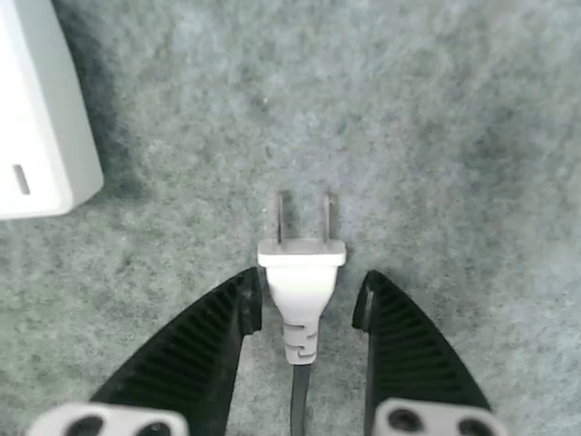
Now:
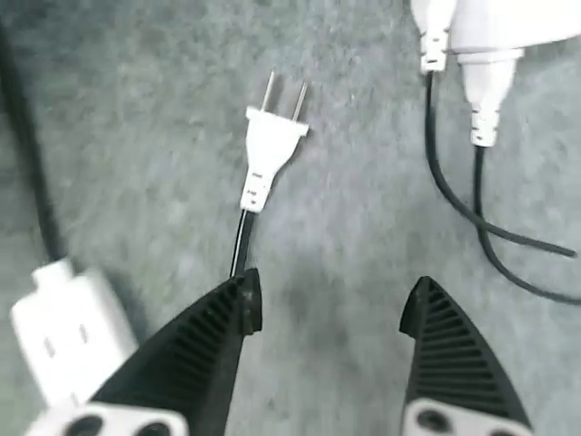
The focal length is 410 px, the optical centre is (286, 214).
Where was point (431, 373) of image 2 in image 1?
on the gripper
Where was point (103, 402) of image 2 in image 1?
on the gripper
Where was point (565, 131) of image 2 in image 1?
out of view
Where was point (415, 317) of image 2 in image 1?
on the gripper
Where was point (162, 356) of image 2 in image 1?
on the gripper
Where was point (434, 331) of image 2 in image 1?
on the gripper
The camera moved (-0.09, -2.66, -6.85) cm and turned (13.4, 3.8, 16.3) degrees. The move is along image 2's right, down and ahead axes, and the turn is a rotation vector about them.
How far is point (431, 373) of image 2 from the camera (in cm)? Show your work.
Same point in image 1: it moves with the camera, so can't triangulate
Estimated depth ≈ 8.7 cm
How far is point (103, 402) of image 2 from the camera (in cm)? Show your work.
Same point in image 1: it moves with the camera, so can't triangulate
Estimated depth ≈ 7.7 cm
